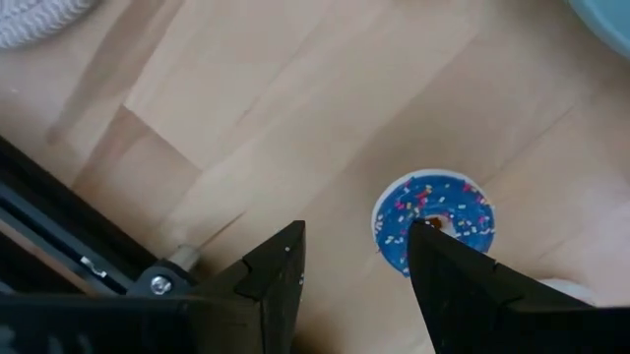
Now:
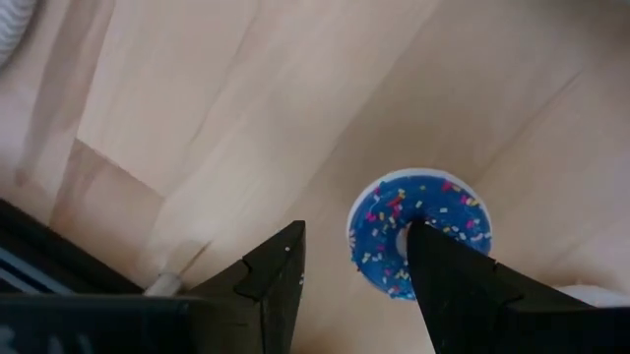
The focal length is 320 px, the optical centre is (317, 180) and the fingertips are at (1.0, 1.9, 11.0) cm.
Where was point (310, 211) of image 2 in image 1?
[336, 200]
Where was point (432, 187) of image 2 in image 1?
[455, 186]
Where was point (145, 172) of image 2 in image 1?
[186, 145]
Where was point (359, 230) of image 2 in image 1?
[387, 216]
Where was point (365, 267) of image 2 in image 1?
[386, 249]
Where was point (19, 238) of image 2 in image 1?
[44, 195]
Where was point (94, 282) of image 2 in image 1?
[120, 251]
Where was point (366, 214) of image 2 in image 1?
[395, 203]
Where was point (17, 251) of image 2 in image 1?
[49, 212]
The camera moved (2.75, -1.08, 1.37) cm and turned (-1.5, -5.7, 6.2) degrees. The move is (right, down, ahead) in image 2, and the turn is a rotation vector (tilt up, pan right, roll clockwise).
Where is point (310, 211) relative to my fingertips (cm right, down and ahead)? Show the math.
In image 1: (336, 200)
Lens distortion: small
Without the rotation = (336, 200) rotated by (1.5, 5.7, -6.2) degrees = (370, 188)
Parallax in x = 370 - 310 = 60 px
Pixels from centre = 370 - 317 = 53 px
Depth = (focal length * move right - pixels from centre * move ahead) / parallax = (320 * 2.75 - 53 * 1.37) / 60 = (880 - 72.61) / 60 = 807.39 / 60 = 13.5 cm
Right of the camera = (x - centre x) * depth / focal length = (310 - 317) * 13.5 / 320 = -0.3 cm
Down from the camera = (y - centre y) * depth / focal length = (211 - 180) * 13.5 / 320 = 1.3 cm
Offset = (right, down, depth) - fingertips = (-0.3, 1.3, 13.5) - (1.0, 1.9, 11.0) = (-1.3, -0.6, 2.5) cm
If I closed now, would that point be between the fingertips? no
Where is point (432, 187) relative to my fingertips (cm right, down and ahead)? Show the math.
In image 1: (455, 186)
Lens distortion: small
Without the rotation = (455, 186) rotated by (1.5, 5.7, -6.2) degrees = (494, 160)
Parallax in x = 494 - 432 = 62 px
Pixels from centre = 494 - 317 = 177 px
Depth = (focal length * move right - pixels from centre * move ahead) / parallax = (320 * 2.75 - 177 * 1.37) / 62 = (880 - 242.49) / 62 = 637.51 / 62 = 10.3 cm
Right of the camera = (x - centre x) * depth / focal length = (432 - 317) * 10.3 / 320 = 3.7 cm
Down from the camera = (y - centre y) * depth / focal length = (187 - 180) * 10.3 / 320 = 0.2 cm
Offset = (right, down, depth) - fingertips = (3.7, 0.2, 10.3) - (1.0, 1.9, 11.0) = (2.7, -1.7, -0.7) cm
If I closed now, would that point be between the fingertips? maybe
